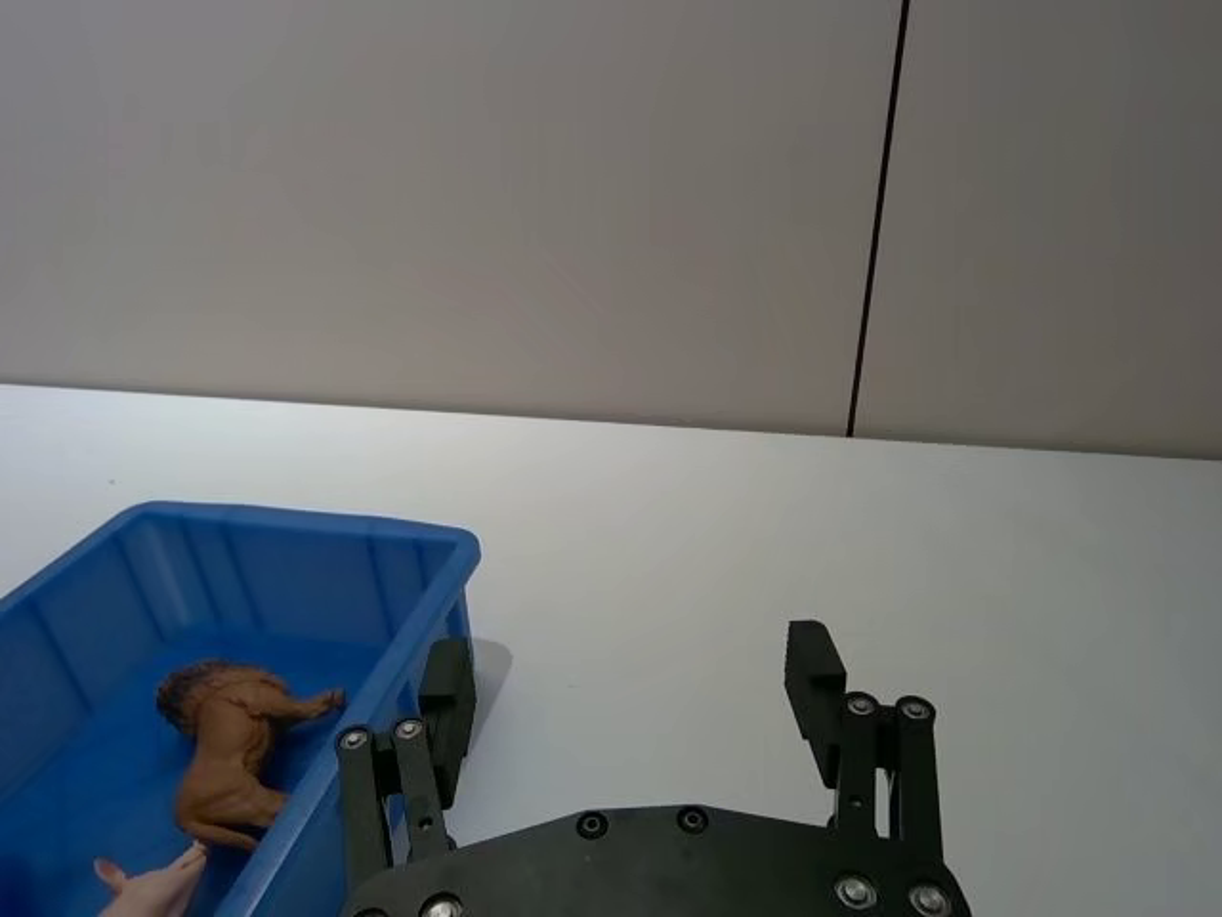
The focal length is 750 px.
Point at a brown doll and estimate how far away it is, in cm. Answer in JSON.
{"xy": [226, 705], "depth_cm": 29.0}
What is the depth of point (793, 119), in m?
0.450
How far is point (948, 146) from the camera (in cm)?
44.0
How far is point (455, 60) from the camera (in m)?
0.469
